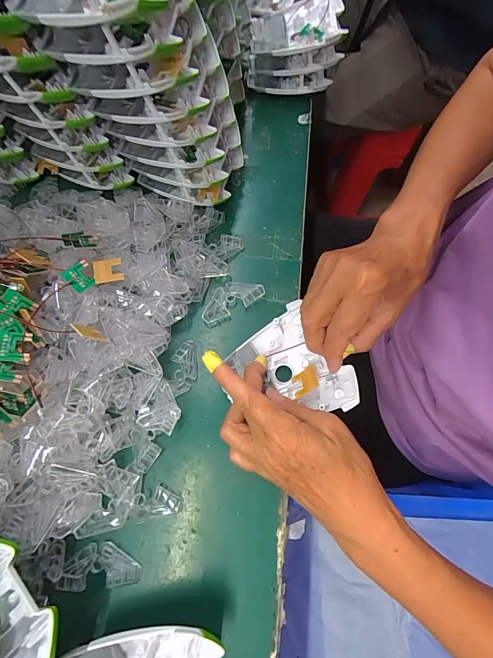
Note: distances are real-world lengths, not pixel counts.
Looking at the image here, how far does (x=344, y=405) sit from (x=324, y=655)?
0.547m

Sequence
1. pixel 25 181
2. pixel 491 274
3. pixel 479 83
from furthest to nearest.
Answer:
pixel 25 181 > pixel 479 83 > pixel 491 274

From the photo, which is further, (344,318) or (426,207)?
(426,207)

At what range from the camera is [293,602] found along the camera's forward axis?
1.870 feet

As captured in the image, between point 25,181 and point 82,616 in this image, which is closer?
point 82,616

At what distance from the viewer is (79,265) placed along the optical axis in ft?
0.991

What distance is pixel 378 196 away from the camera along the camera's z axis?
117.4cm

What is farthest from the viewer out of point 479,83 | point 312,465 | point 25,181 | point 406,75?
point 406,75

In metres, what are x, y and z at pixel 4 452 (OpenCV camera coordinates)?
(-0.189, 0.097, 0.258)

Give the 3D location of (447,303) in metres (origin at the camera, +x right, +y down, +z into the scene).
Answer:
(0.198, -0.026, 0.318)

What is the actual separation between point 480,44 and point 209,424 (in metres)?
0.793

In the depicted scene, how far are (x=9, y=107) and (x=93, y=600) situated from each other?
44.1cm

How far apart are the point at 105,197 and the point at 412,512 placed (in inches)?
17.69

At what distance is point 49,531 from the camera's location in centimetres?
24.1

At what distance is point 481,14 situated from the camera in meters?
0.510

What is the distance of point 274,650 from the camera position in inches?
9.55

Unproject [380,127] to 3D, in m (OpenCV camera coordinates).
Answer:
(0.298, -0.446, 0.713)

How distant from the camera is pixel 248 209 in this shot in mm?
371

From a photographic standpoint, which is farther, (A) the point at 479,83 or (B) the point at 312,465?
(A) the point at 479,83

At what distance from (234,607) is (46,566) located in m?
0.147

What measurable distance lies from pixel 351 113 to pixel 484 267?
571 mm

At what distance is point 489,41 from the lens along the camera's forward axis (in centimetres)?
56.6

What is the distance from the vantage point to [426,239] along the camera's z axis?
0.256 metres
